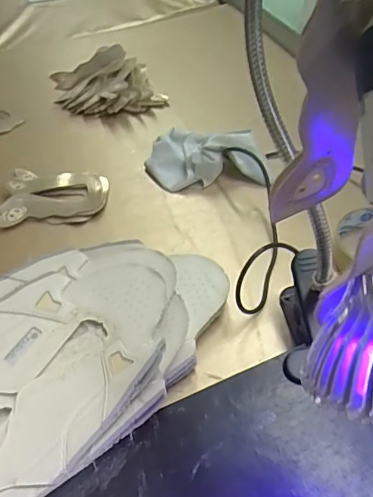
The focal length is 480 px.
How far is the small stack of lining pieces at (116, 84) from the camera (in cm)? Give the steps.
Endpoints: (54, 102), (150, 85)
Physical size ≈ 12.9 cm
Size in pixels = √((150 - 54)² + (102 - 85)²) = 97 px
Depth = focal length · physical size / size in pixels = 480 · 12.9 / 97 = 63.8 cm
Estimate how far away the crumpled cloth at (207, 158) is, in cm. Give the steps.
Endpoints: (144, 165), (264, 160)
Physical size ≈ 13.4 cm
Size in pixels = √((264 - 144)² + (165 - 160)²) = 120 px
Depth = focal length · physical size / size in pixels = 480 · 13.4 / 120 = 53.6 cm
